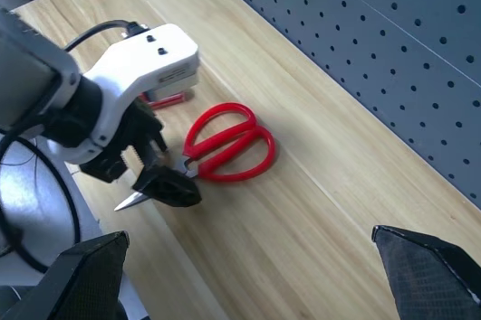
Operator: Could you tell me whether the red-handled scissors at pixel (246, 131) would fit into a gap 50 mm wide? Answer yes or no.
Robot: no
